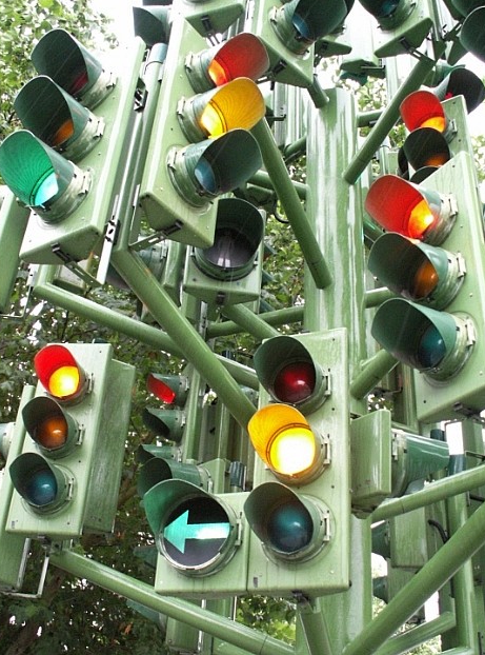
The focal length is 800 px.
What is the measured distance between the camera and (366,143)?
528 centimetres

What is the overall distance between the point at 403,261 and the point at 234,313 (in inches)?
70.2

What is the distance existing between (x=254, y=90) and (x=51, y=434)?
1.85m

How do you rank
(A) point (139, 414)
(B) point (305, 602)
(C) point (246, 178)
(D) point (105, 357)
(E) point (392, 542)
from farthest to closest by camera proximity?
(A) point (139, 414)
(E) point (392, 542)
(D) point (105, 357)
(C) point (246, 178)
(B) point (305, 602)

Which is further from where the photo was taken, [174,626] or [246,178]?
[174,626]

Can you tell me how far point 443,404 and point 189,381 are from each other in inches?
99.9

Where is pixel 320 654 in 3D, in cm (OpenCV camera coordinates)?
(34, 143, 351)

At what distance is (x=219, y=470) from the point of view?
13.3 ft

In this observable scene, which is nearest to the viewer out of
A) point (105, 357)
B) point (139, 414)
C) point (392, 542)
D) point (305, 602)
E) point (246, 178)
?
point (305, 602)

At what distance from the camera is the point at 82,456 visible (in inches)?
149

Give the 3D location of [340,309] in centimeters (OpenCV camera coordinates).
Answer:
(61, -11, 496)

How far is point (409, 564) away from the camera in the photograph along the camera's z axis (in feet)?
15.9

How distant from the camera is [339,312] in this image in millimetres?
4941

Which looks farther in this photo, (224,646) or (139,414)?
(139,414)

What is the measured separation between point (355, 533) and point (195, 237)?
198 centimetres

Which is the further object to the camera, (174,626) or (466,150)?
(174,626)

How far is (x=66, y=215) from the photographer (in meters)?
3.14

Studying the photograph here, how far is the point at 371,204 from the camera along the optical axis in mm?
3369

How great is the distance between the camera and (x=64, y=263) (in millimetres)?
3266

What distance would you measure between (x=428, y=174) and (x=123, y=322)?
6.67ft

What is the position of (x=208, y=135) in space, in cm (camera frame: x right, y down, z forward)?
(-14, -81, 334)

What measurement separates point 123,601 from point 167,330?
224 inches

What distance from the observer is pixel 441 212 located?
10.5 feet
